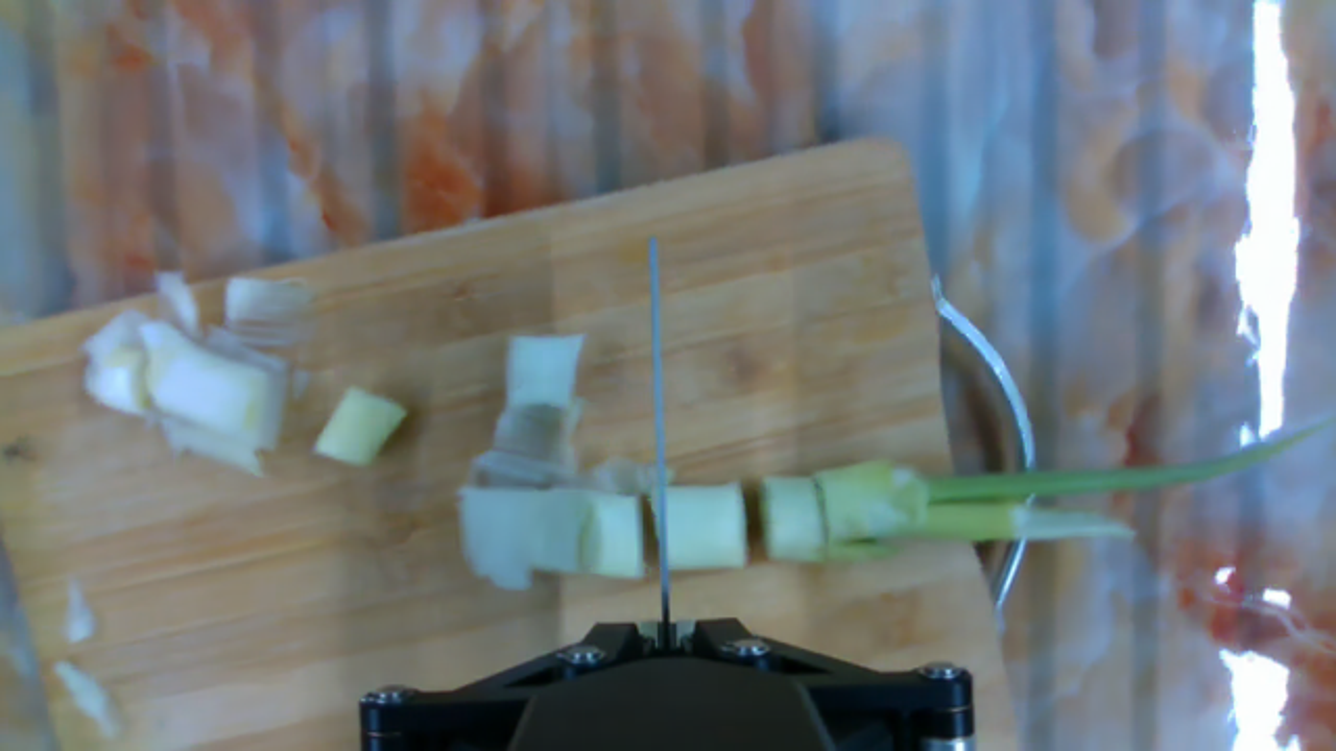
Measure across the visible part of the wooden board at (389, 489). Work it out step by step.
Real size ≈ 33.4 cm
Edge pixels: (16, 574), (935, 367)
Apparent size = √((935 - 16)² + (574 - 367)²) = 942 px
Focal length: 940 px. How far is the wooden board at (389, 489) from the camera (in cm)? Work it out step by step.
Distance = focal length · real size / apparent size = 940 · 33.4 / 942 = 33.3 cm
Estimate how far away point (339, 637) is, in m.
0.34
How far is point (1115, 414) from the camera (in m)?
0.35
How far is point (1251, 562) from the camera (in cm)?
36.1
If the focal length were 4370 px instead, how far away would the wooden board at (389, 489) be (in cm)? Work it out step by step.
Distance = focal length · real size / apparent size = 4370 · 33.4 / 942 = 154.9 cm
